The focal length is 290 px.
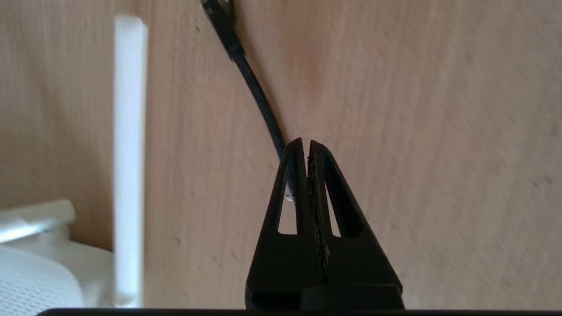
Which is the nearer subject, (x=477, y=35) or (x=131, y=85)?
(x=477, y=35)

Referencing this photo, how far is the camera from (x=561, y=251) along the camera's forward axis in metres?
0.13

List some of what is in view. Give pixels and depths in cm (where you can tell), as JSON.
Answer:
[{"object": "white router", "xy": [34, 271], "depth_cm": 15.8}, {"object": "black ethernet cable", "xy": [258, 96]}]

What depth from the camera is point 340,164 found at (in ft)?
0.47

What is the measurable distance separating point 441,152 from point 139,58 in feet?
0.52

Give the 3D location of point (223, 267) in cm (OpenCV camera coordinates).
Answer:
(-3.4, 6.4, 17.3)

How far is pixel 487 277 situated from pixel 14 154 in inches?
11.40

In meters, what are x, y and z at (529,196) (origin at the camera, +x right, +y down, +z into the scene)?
(0.111, 0.016, 0.126)

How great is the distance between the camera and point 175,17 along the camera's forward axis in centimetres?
14.5

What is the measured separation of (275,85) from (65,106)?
0.430 ft

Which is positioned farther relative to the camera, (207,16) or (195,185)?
(195,185)

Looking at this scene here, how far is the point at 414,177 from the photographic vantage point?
0.14m

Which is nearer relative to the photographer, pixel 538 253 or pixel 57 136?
pixel 538 253

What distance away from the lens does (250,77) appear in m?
0.14

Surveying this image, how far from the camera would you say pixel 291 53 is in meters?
0.14

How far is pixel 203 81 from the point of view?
0.15 meters

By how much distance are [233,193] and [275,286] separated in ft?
0.31

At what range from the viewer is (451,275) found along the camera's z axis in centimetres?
14.2
